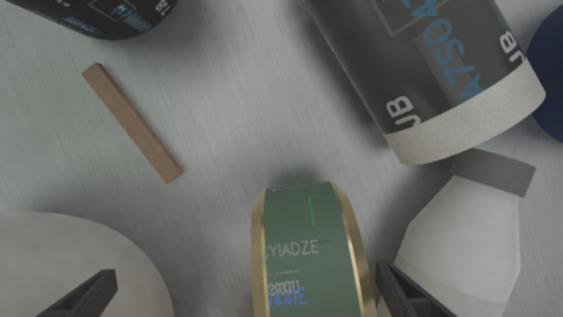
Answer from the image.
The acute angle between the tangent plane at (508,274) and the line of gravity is 67 deg.
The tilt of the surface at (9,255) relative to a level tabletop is 89 deg.
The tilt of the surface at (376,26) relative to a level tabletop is 39 deg.
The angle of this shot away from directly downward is 6 deg.
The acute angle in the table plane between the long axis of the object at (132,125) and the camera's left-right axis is 54 deg.
